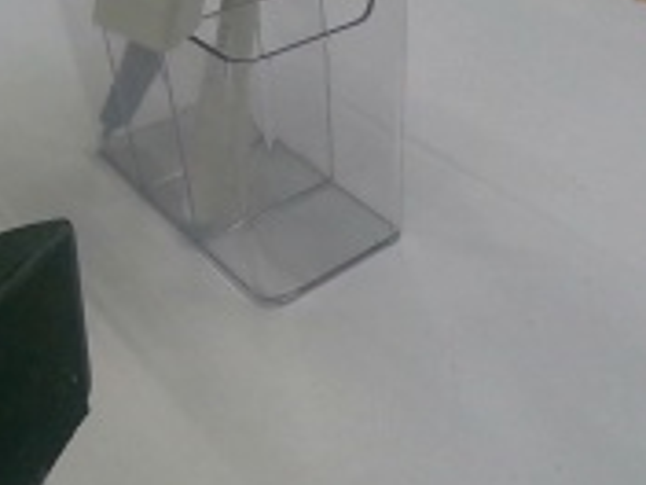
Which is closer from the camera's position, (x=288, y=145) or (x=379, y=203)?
(x=288, y=145)

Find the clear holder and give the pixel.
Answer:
(233, 93)

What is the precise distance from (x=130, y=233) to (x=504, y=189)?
0.456 ft

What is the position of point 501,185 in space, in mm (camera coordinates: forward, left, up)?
(301, -68, 22)

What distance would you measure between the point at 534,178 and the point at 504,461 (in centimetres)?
13.0

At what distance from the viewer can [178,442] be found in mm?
219

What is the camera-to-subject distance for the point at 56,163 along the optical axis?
32.6cm

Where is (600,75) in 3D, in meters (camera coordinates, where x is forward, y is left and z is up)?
(0.364, -0.129, 0.078)

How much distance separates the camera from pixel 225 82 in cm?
20.6

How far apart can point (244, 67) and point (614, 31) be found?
265 millimetres

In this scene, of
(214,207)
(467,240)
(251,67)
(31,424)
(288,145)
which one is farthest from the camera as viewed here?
(467,240)

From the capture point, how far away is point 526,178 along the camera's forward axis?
30.4cm

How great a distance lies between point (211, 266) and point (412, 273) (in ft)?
0.224

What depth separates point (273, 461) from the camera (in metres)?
0.212

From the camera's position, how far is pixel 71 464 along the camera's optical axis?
0.706ft

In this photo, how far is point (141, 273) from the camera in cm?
27.2

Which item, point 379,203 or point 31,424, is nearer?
point 31,424

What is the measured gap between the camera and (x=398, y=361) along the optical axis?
0.237 metres
